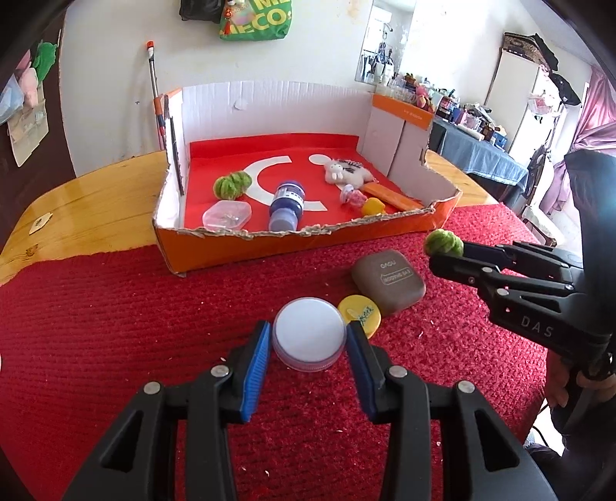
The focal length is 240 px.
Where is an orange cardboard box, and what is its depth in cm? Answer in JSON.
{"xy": [293, 247], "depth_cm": 17.4}
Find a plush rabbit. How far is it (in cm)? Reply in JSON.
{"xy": [347, 172], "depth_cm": 26.1}
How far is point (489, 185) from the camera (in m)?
1.32
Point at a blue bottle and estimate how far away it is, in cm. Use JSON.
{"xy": [287, 204], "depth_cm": 17.7}
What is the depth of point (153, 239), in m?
0.18
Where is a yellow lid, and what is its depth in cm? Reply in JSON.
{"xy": [360, 310], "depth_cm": 14.4}
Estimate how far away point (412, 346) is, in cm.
14.4
